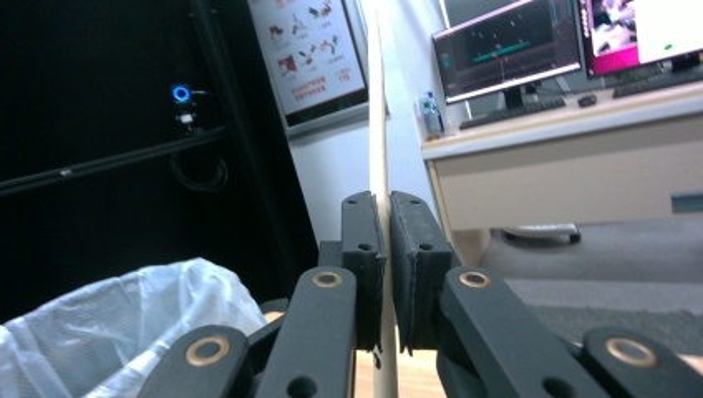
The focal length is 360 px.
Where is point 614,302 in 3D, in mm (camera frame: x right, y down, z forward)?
(1004, 396, 1361)

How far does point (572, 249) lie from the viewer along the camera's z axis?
179.4 centimetres

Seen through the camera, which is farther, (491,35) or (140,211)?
(491,35)

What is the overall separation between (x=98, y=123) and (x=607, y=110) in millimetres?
1771

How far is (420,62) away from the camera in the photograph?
164.2 centimetres

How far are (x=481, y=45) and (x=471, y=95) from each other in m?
0.225

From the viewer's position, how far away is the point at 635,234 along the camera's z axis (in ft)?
5.763

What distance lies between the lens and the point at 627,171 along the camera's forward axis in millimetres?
1214

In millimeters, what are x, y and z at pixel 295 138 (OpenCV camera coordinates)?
(-286, -315, 1892)

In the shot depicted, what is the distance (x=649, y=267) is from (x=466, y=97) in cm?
107.4

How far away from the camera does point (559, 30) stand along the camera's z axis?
1452mm

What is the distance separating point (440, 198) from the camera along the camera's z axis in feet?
5.304

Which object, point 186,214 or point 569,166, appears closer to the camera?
point 569,166

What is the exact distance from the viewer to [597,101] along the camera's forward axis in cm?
131.1

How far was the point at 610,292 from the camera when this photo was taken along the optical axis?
1416 mm

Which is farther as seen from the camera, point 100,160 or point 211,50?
point 211,50

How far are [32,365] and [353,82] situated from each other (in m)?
1.476

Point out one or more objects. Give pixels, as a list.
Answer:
- stick (377, 116)
